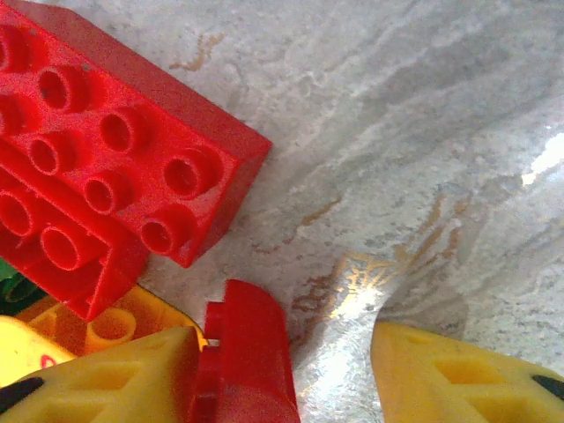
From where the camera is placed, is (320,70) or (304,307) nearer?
(320,70)

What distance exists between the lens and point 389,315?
0.293ft

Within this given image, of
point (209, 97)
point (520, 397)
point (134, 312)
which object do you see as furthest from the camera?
point (134, 312)

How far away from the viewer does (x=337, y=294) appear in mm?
92

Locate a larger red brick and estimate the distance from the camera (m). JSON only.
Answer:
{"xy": [115, 167], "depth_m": 0.077}

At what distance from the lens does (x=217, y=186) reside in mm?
70

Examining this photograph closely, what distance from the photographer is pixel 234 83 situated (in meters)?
0.080

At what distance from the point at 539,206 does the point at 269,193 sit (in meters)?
0.059

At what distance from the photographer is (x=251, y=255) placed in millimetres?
97

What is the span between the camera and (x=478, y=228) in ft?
0.243

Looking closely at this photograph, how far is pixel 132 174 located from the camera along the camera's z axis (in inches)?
2.99

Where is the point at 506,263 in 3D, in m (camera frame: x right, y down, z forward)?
(0.049, 0.011, 0.075)

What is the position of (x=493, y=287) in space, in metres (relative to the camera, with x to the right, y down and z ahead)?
(0.048, 0.017, 0.078)

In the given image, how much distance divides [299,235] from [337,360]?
4.1 cm

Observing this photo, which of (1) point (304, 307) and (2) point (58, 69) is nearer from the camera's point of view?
(2) point (58, 69)

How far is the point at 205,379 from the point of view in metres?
0.079

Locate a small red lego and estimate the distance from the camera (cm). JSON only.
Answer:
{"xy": [251, 352], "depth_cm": 7.8}

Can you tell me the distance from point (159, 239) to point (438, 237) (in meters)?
0.063

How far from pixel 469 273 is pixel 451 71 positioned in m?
0.044
